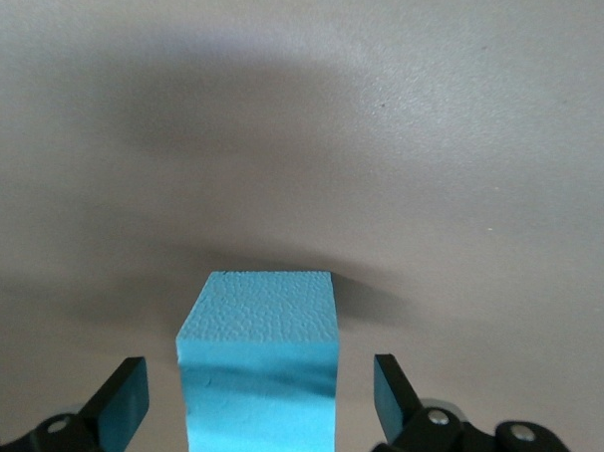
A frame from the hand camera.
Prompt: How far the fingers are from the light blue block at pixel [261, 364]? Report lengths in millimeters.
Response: 30 mm.

